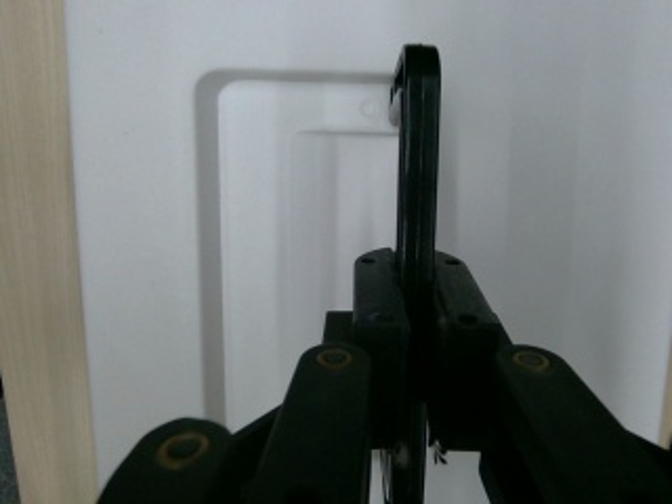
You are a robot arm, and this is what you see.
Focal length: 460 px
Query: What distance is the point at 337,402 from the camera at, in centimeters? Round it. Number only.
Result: 6
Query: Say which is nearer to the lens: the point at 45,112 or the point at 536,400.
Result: point at 536,400
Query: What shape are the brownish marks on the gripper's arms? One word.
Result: Round
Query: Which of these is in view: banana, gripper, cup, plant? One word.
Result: Gripper
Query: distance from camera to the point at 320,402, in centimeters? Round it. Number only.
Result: 6
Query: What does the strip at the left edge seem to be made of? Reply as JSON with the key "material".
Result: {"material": "wood"}
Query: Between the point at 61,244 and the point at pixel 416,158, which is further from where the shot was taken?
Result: point at 61,244
